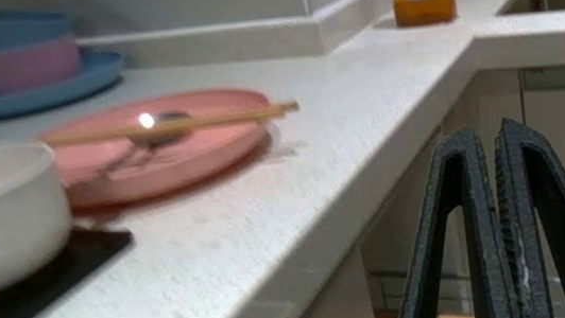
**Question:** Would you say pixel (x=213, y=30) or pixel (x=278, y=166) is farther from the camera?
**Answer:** pixel (x=213, y=30)

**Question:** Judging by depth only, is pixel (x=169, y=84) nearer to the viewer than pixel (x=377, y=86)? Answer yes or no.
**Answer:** No.

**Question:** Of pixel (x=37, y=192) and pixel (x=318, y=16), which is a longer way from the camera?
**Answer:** pixel (x=318, y=16)

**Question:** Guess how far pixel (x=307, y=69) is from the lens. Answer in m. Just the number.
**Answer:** 0.765

